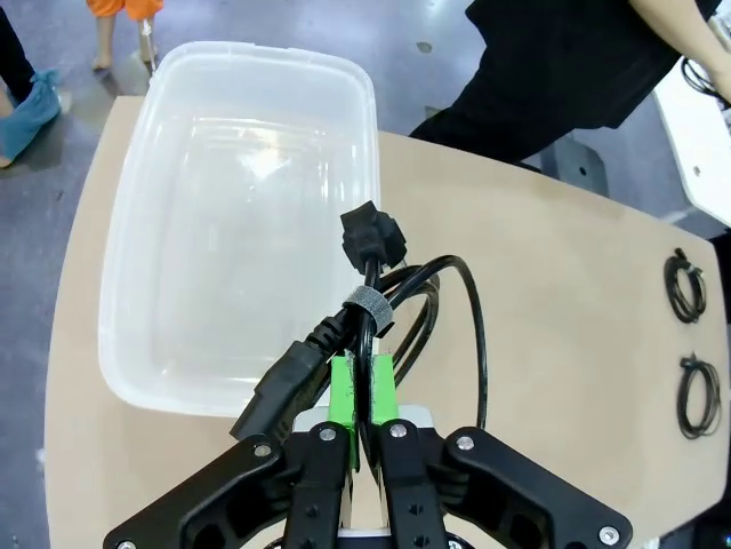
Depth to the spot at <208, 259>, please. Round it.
Along the camera's viewing axis, the spot at <208, 259> is 0.39 m out.

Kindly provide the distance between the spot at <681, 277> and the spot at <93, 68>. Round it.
Going straight from the spot at <681, 277> to the spot at <93, 68> covers 2.05 m.

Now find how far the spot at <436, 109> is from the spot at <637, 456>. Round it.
Taking depth into account, the spot at <637, 456> and the spot at <436, 109> are 1.60 m apart.

